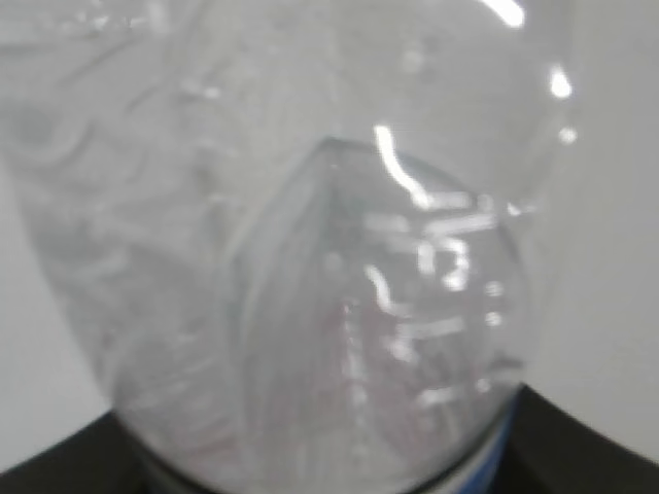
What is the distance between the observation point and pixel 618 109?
0.275 m

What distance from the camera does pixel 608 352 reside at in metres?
0.231

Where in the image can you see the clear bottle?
(308, 258)

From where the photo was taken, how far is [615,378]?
22.5 cm

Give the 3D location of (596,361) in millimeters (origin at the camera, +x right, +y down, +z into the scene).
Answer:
(120, 61, 230)

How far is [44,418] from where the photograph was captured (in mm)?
205

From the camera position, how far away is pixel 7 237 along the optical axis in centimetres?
22.1

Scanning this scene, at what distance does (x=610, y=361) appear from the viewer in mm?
229

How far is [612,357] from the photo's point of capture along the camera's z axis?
229mm

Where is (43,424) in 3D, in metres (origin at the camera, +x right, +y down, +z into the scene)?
(-0.116, 0.079, 0.204)

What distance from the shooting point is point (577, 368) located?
231 millimetres
